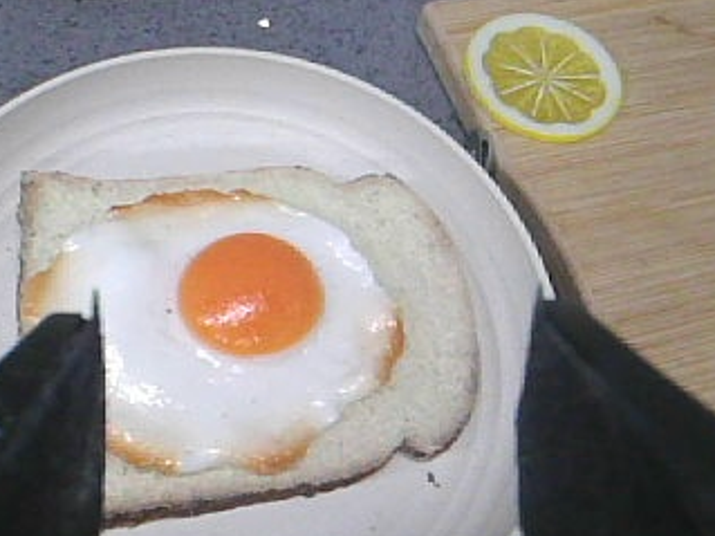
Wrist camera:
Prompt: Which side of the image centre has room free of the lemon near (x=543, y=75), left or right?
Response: left

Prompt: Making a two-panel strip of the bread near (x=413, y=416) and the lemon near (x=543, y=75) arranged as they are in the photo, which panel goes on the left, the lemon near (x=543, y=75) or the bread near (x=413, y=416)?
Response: the bread

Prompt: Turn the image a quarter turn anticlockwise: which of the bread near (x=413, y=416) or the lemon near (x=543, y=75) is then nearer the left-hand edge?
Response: the lemon

